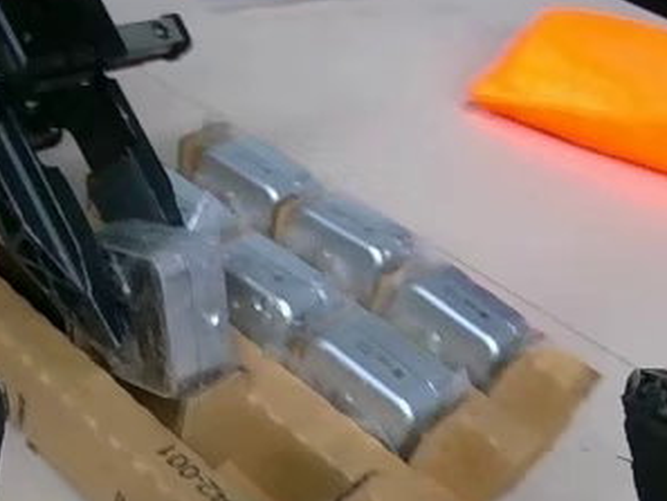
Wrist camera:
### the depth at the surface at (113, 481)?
23.9 cm

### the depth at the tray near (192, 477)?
22.4 cm

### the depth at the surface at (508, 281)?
40.2 cm

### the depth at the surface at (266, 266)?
28.8 cm

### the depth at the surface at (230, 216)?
30.5 cm

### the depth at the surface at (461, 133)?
50.1 cm

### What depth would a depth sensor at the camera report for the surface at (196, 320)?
24.6 cm

